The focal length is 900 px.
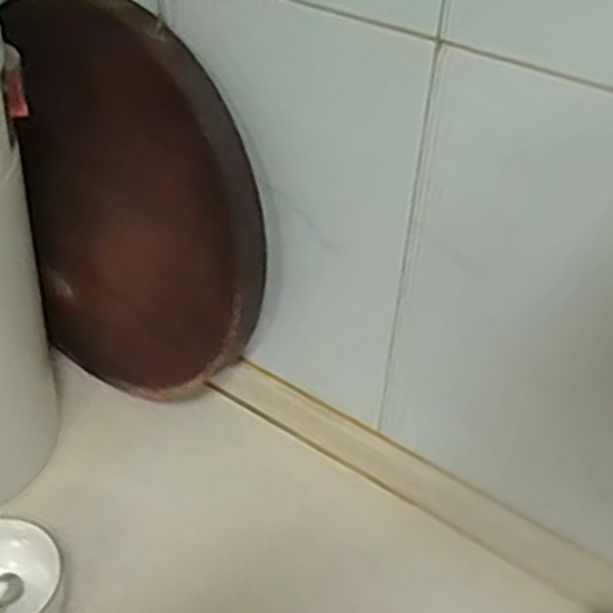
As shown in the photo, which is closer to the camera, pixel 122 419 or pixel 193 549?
pixel 193 549

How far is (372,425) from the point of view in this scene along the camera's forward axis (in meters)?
0.838

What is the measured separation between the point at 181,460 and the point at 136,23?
39.1 centimetres

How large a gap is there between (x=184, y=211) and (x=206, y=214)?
26 mm

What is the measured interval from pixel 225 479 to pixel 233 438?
0.041 meters

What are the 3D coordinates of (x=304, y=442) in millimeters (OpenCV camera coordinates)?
(-3, 126, 843)

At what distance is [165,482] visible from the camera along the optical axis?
82.0 centimetres

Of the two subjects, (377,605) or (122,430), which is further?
(122,430)

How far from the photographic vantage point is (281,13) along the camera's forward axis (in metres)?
0.684

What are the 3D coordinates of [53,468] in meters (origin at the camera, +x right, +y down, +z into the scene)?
(-0.238, 0.153, 0.833)

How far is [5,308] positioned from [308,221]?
0.872ft

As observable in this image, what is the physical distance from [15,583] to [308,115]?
1.468 feet

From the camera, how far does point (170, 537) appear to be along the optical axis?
78.8cm

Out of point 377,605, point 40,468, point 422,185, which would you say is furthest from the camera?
point 40,468

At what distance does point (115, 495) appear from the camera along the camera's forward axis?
0.811 m

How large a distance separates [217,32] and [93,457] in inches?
15.97

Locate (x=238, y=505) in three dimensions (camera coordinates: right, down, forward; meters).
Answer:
(-0.061, 0.178, 0.810)

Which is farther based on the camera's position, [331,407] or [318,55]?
[331,407]

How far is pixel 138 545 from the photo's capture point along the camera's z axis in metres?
0.778

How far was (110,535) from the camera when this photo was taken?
2.561 feet

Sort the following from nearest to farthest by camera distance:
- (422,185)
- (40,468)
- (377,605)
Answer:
(422,185)
(377,605)
(40,468)

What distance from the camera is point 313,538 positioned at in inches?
31.22

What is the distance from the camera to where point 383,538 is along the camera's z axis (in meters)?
0.791
